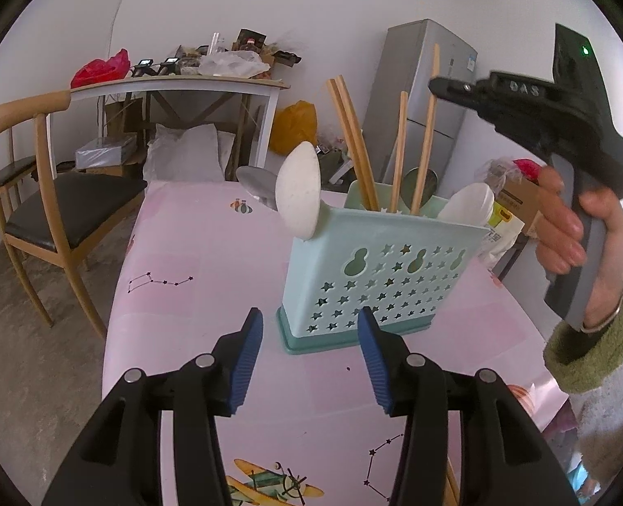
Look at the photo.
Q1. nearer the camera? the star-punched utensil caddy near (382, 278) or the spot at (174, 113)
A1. the star-punched utensil caddy near (382, 278)

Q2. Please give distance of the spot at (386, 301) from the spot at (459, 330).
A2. 6.1 inches

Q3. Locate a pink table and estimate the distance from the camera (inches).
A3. (187, 303), 8.9 inches

